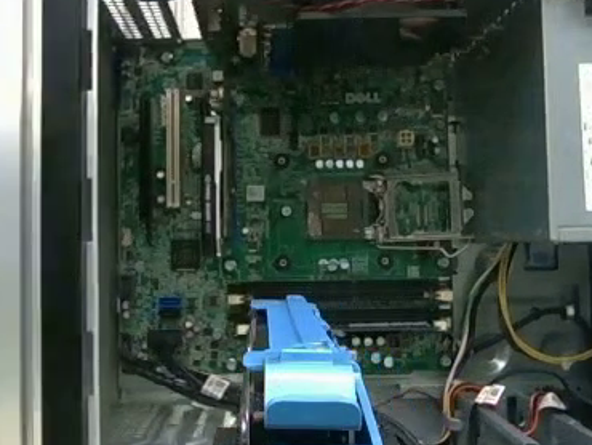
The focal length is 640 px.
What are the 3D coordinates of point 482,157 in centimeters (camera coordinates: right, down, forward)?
(12.5, -4.4, 43.4)

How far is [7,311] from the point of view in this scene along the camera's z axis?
0.469 metres

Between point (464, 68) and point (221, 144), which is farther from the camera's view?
point (464, 68)

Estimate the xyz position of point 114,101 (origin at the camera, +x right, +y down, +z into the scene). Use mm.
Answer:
(-124, -83, 427)

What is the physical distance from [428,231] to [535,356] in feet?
0.360

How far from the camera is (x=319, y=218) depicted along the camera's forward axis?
46.6 cm

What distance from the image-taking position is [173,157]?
1.482ft

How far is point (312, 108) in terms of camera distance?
1.541ft

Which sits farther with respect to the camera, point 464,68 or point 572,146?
point 464,68

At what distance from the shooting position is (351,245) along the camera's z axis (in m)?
0.468

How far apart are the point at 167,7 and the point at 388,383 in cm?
30.2

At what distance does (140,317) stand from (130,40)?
201mm

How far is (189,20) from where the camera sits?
436mm

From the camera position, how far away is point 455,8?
34.0cm

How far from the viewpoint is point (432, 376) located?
0.471 meters

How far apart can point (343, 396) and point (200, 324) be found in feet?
1.159

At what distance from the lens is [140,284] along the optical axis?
0.457 m

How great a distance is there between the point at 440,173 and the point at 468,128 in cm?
3.7

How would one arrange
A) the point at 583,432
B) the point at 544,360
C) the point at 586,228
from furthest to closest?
the point at 544,360, the point at 583,432, the point at 586,228

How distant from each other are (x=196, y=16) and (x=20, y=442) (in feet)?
1.107

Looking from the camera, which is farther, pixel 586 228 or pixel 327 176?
pixel 327 176

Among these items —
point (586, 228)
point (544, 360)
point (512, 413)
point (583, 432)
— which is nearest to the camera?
point (586, 228)

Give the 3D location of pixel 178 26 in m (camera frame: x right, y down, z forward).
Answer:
(-0.081, -0.135, 0.432)
